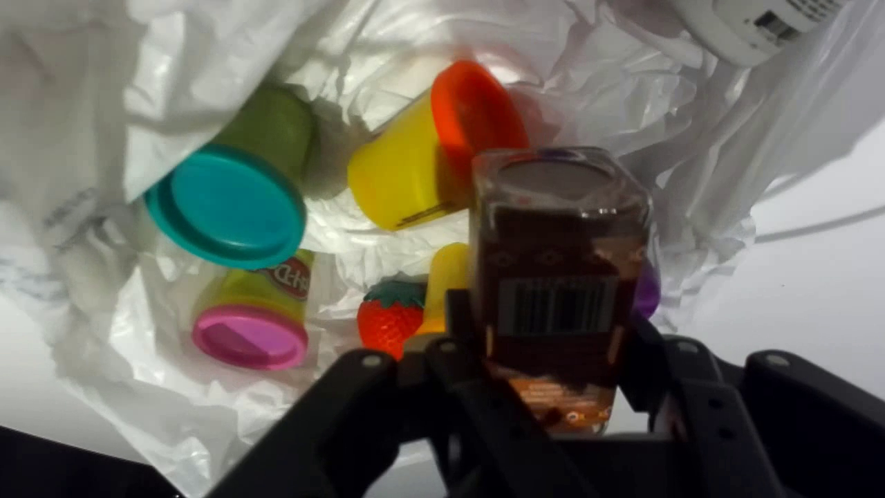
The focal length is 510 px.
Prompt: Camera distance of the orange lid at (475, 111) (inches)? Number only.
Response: 6.4

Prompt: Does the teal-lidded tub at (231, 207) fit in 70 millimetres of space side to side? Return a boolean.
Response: true

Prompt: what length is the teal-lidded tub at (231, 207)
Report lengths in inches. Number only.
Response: 2.4

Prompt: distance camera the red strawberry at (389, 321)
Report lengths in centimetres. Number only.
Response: 24.8

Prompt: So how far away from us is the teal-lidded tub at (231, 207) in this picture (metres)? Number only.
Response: 0.166

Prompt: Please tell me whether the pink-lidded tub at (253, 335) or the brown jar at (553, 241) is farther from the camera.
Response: pink-lidded tub

